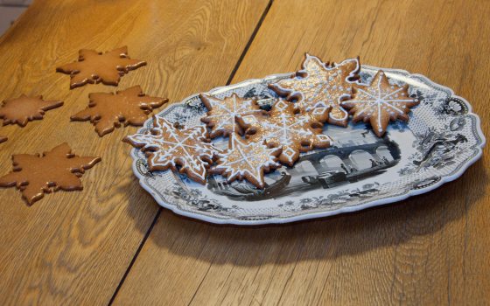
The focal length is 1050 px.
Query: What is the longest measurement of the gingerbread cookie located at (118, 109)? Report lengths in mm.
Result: 108 mm
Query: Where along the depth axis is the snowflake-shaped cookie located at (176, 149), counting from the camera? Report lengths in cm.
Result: 103.3 cm
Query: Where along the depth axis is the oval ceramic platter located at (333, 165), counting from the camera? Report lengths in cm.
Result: 102.2 cm
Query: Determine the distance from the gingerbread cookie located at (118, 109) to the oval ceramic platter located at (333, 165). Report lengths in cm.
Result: 26.7 cm
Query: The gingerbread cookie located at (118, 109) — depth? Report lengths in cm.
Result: 115.2 cm
